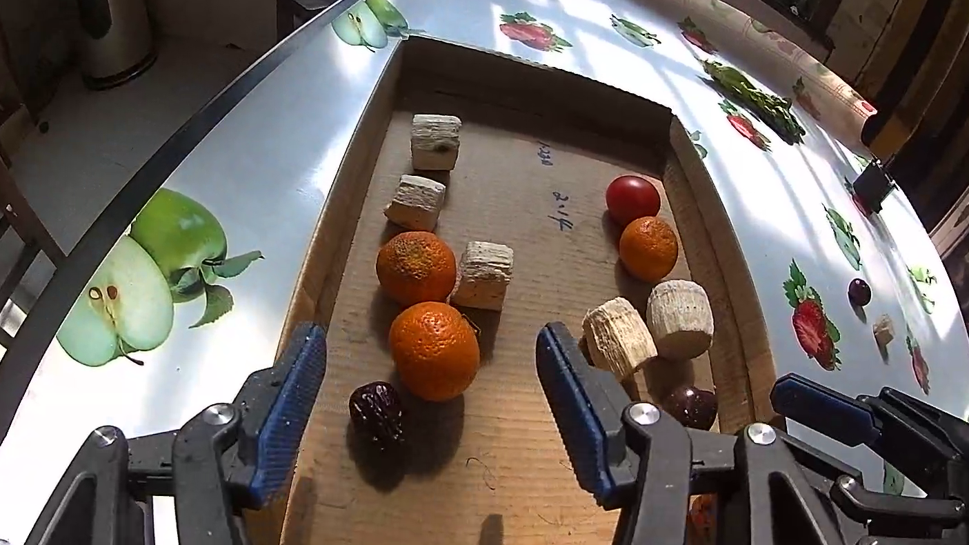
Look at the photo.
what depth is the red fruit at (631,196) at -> approximately 21.2cm
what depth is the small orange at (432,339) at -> approximately 13.1cm
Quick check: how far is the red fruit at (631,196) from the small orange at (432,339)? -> approximately 14.4cm
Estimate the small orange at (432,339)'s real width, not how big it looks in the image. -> approximately 2.8cm
